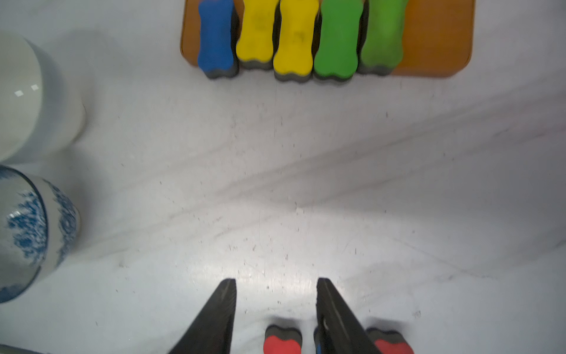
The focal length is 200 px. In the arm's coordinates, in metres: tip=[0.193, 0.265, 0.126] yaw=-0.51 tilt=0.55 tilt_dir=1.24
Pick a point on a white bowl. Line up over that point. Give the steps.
White bowl: pixel (40, 219)
Going straight down, the gripper lands at: (288, 238)
Offset right in the picture ≈ -0.218 m
Offset up in the picture ≈ 0.020 m
Picture right, in the arm's axes = (cos(yaw), sin(yaw)) = (cos(-0.51), sin(-0.51)) = (0.873, -0.488)
Picture up, in the arm's axes = (-sin(yaw), cos(yaw)) = (0.488, 0.873)
Move = offset right × picture right + offset up × picture up = -0.218 × (0.873, -0.488) + 0.020 × (0.488, 0.873) = (-0.181, 0.124) m
New position = tip + move = (0.193, 0.265) + (-0.181, 0.124) = (0.012, 0.389) m
Distance to move = √((-0.181)² + 0.124²) = 0.219 m
Lined up before the move (within 0.02 m)? 0.219 ≥ 0.02, so no
